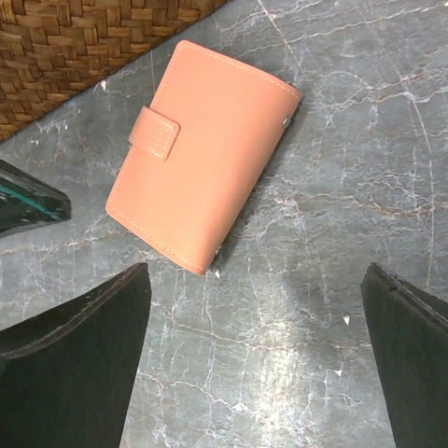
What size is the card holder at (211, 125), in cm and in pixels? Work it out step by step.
Physical span ≈ 10.5 cm
Opposite edges: (145, 242), (244, 63)
Span in pixels = √((244 − 145)² + (242 − 63)²) = 205 px
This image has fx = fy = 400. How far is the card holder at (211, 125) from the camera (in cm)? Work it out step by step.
Depth = focal length × physical span ÷ span in pixels = 400 × 10.5 ÷ 205 = 20.5 cm
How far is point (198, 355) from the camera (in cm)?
21.5
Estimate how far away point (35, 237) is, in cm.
28.5
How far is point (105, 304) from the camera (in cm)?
10.4
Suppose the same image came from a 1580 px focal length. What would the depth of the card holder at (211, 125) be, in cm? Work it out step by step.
Depth = focal length × physical span ÷ span in pixels = 1580 × 10.5 ÷ 205 = 80.9 cm
